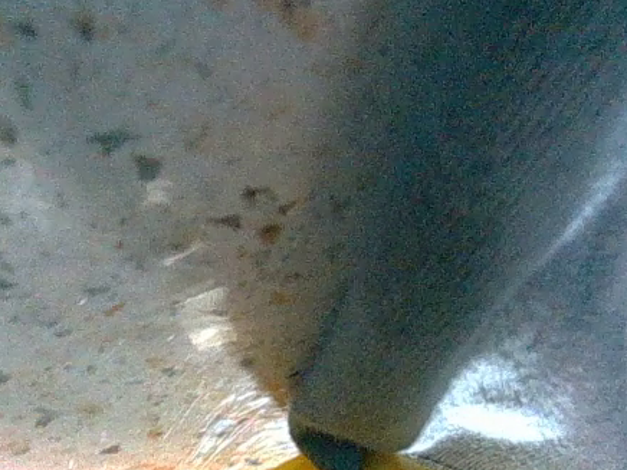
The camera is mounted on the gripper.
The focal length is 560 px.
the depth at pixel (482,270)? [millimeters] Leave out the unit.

62

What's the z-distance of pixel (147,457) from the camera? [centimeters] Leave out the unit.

7.7

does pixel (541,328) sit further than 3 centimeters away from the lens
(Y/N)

Y.

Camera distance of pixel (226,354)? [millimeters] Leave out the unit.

65

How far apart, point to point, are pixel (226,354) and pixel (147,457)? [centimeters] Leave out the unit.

2.5

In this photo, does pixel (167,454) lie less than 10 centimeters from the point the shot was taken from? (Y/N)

Y.

